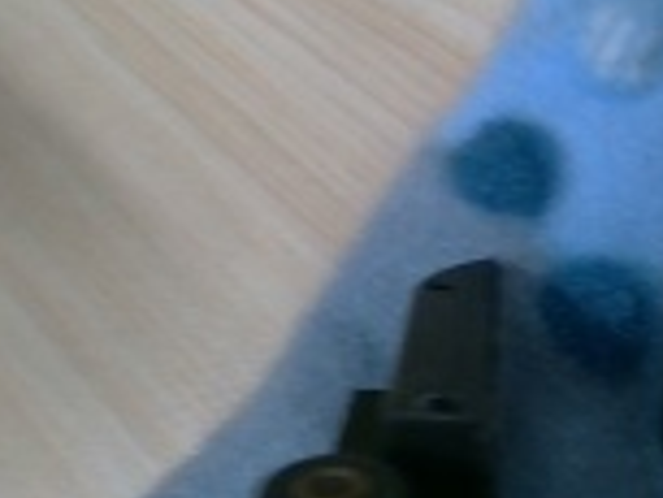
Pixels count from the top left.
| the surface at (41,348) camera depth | 16 centimeters |
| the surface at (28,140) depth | 17 centimeters |
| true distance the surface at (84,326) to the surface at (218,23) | 5 centimeters |
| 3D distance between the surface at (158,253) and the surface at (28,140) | 3 centimeters |
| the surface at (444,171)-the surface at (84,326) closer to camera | the surface at (444,171) |
